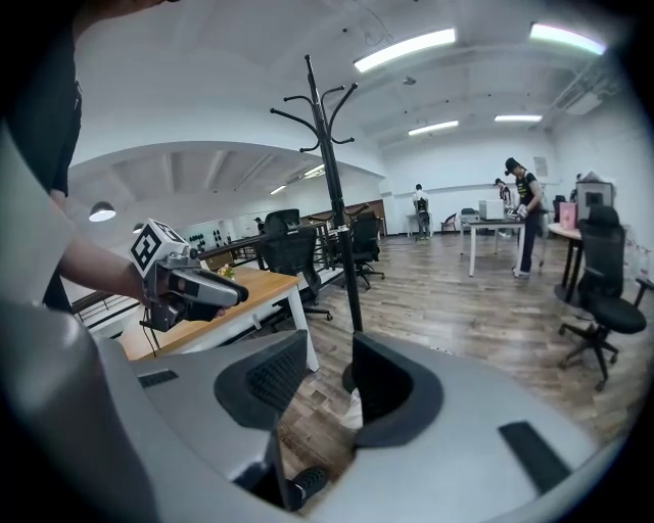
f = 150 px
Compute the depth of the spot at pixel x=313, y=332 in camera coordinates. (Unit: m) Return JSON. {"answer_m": 1.442}
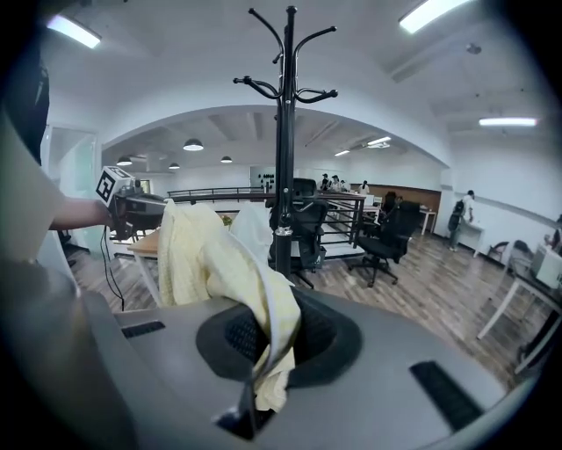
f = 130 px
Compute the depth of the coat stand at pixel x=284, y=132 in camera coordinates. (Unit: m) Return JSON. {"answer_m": 0.310}
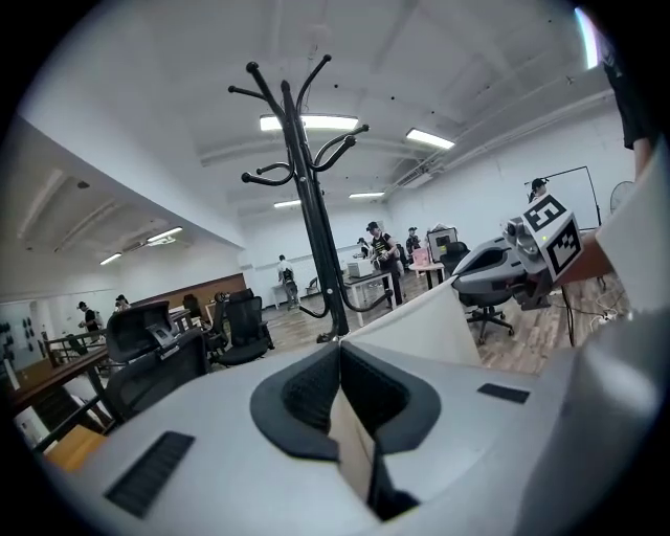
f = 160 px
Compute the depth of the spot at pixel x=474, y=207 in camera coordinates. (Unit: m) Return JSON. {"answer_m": 2.964}
